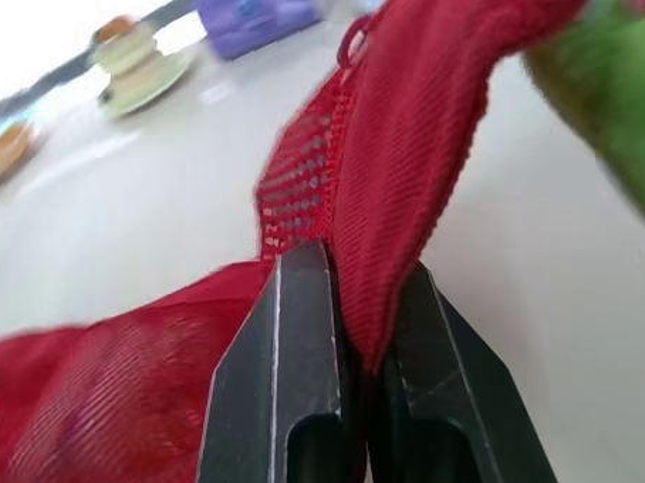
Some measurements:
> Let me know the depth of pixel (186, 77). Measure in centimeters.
Roughly 56.5 cm.
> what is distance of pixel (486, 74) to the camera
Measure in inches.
The camera is 2.5 in from pixel (486, 74).
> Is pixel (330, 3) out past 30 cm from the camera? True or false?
true
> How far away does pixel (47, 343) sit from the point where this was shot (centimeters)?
Maybe 28.0 cm.
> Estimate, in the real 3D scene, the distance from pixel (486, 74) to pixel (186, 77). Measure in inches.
I get 21.7 in.
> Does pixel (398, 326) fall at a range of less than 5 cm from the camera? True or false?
false
